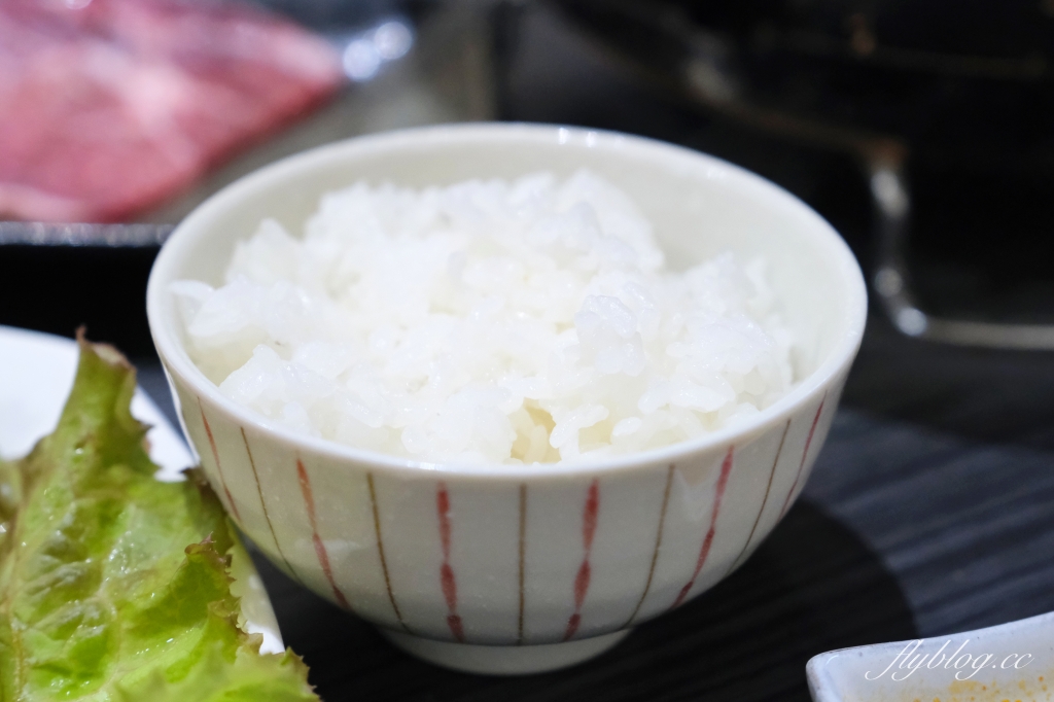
[INFO] the white rice at [488, 326] long side: 10cm
[INFO] the white rice at [488, 326] depth value: 23cm
[INFO] the bowl of white rice at [506, 378] grip opening: 11cm
[INFO] straight-line distance the red striped bowl at [522, 520] to the bowl of white rice at [506, 378]: 3cm
